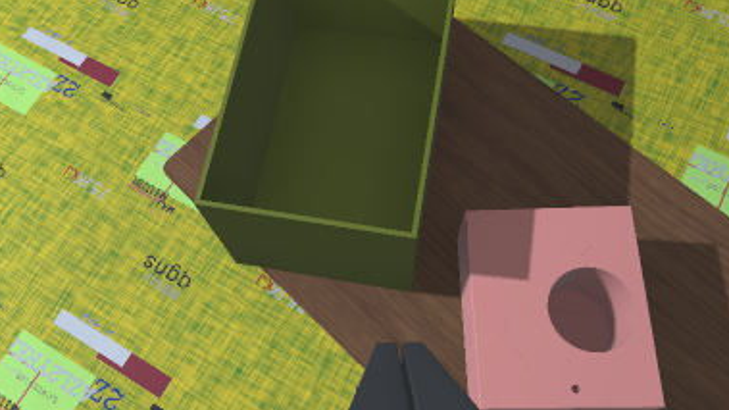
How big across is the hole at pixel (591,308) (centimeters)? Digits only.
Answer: 4.6
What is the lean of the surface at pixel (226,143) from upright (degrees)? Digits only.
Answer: 1
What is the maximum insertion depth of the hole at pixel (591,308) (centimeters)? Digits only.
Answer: 5.3
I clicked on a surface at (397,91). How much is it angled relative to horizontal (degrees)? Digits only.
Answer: 0
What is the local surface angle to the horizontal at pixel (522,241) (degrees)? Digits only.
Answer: 0
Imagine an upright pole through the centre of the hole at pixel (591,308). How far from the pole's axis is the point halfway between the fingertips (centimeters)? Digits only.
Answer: 12.7
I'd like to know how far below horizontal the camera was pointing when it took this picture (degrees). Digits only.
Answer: 69
